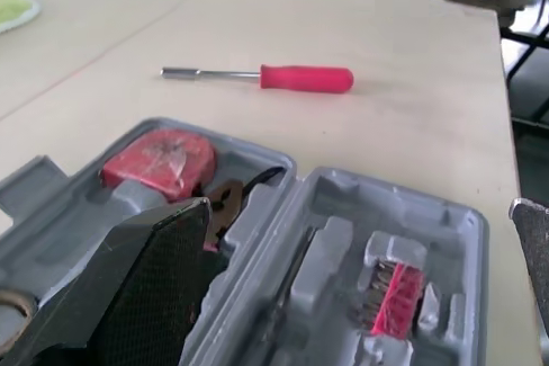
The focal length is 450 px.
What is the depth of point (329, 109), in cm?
38.7
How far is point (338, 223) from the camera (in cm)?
25.3
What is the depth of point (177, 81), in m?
0.399
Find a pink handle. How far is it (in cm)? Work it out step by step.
Pixel: (296, 78)
Opposite edges: (260, 78), (352, 80)
Size in the image = √((352 - 260)² + (80 - 78)²) = 92 px
Real size ≈ 8.1 cm
Depth = focal length · real size / size in the image = 450 · 8.1 / 92 = 39.6 cm
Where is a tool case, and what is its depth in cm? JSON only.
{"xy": [326, 362], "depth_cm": 20.2}
